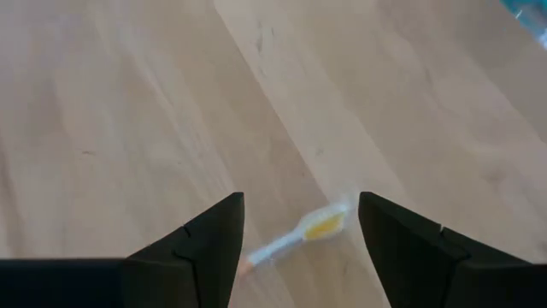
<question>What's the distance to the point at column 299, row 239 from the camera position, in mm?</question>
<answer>I'd say 168 mm.</answer>
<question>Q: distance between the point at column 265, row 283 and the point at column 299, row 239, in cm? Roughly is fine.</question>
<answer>Somewhere around 3 cm.</answer>
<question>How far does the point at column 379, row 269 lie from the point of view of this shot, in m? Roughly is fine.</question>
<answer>Roughly 0.09 m from the viewpoint.</answer>
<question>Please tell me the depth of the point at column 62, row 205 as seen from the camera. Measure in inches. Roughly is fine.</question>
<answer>I'd estimate 7 in.</answer>
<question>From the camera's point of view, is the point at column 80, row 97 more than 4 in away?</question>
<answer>Yep.</answer>
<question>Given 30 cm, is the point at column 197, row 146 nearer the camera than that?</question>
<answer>Yep.</answer>
